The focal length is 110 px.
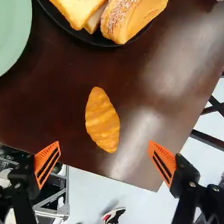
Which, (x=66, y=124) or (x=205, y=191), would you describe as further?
(x=66, y=124)

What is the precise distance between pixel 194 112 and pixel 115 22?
315mm

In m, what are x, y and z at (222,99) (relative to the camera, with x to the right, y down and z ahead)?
(1.404, -0.161, 1.512)

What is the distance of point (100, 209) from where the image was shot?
116.1 centimetres

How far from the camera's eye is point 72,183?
3.279 feet

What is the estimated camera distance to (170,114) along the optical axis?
311 millimetres

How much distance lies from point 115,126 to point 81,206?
1310mm

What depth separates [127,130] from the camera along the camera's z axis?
0.894ft

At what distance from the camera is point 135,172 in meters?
0.299

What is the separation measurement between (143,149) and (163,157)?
165 millimetres

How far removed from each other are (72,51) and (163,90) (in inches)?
8.92

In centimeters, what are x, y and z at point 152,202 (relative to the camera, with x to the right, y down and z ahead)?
(52.3, 117.5, 142.8)

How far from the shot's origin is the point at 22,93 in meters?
0.187

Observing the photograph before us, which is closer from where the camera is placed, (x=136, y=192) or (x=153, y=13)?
(x=153, y=13)

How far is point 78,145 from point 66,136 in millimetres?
32

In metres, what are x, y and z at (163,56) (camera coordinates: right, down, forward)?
(0.121, -0.131, 0.279)

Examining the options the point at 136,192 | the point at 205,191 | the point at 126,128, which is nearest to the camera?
the point at 205,191

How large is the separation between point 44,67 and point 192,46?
35.2 cm

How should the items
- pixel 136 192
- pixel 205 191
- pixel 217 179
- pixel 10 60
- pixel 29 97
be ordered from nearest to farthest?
pixel 205 191 → pixel 10 60 → pixel 29 97 → pixel 136 192 → pixel 217 179

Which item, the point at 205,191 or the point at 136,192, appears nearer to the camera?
the point at 205,191

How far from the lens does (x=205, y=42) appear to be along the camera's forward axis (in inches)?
12.50

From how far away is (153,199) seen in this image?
1.425 m

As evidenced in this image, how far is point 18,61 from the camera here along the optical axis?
0.587ft
